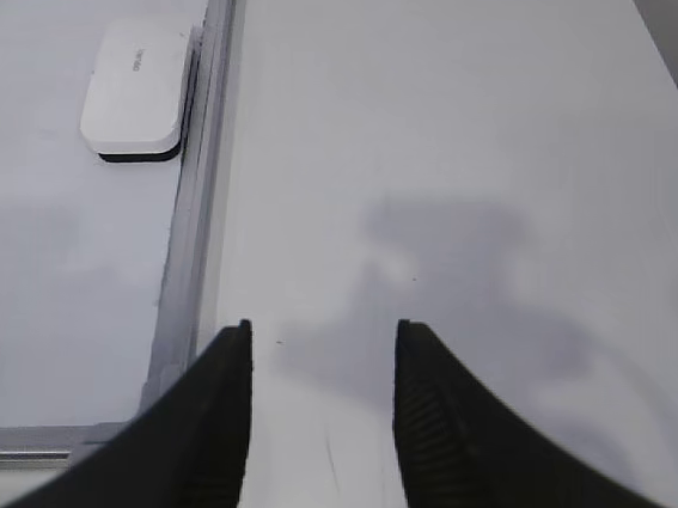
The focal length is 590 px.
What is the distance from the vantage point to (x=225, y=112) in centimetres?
43.3

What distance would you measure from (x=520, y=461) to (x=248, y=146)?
1.205 feet

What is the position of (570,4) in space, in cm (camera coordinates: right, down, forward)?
(20.1, -21.7, 51.2)

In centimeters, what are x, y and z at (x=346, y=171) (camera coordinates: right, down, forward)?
(0.5, -5.7, 40.6)

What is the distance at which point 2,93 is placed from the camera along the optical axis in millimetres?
429

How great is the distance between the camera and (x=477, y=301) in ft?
1.162

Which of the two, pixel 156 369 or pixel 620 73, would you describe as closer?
pixel 156 369

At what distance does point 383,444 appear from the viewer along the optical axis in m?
0.309

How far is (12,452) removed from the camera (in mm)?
281

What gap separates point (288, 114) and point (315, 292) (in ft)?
0.498

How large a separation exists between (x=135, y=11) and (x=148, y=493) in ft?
1.652

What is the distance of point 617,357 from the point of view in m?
0.337

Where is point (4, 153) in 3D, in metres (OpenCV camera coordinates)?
(-0.228, -0.068, 0.396)

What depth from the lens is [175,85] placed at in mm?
394

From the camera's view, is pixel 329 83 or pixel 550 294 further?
pixel 329 83

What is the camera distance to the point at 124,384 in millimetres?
306

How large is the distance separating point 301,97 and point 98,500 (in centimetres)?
40.5

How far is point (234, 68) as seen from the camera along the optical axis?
45.8 centimetres

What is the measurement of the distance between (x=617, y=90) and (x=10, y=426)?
1.513 feet
